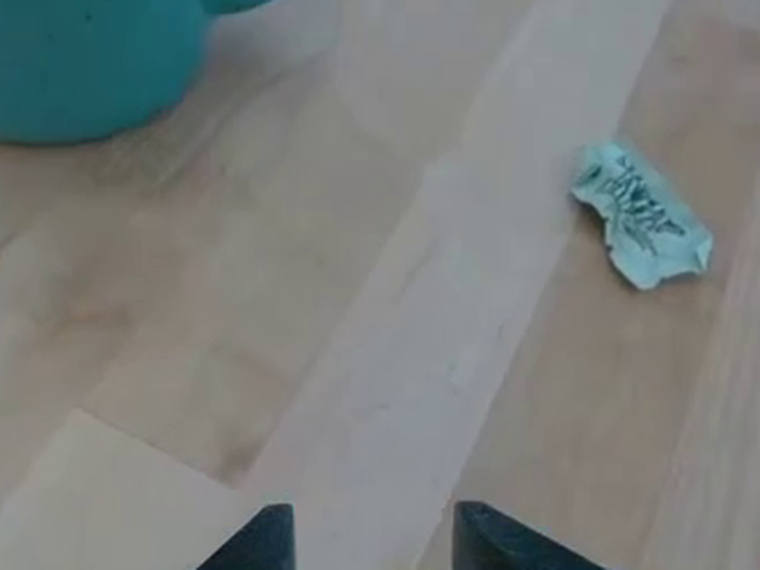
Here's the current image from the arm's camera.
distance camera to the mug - 19.8 cm.
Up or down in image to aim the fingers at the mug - Up.
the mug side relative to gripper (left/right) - Left.
